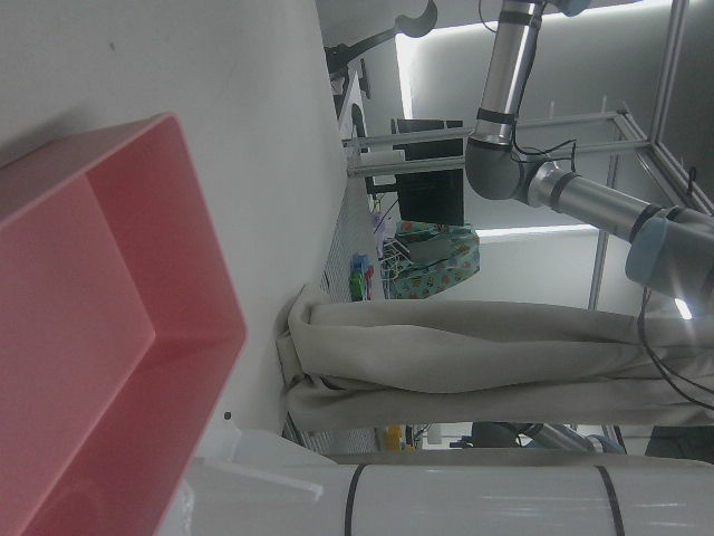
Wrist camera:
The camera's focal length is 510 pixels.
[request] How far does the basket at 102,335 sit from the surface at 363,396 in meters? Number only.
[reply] 0.544
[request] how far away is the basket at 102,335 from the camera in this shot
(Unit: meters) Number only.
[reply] 0.462
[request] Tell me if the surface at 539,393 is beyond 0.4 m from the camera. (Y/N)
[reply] Y
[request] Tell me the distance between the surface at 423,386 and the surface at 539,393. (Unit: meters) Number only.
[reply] 0.200
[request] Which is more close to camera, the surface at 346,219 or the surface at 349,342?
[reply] surface at 349,342
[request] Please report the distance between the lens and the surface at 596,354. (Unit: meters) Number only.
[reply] 0.900
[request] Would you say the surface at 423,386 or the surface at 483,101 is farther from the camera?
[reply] surface at 483,101
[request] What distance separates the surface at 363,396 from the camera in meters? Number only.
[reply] 0.920
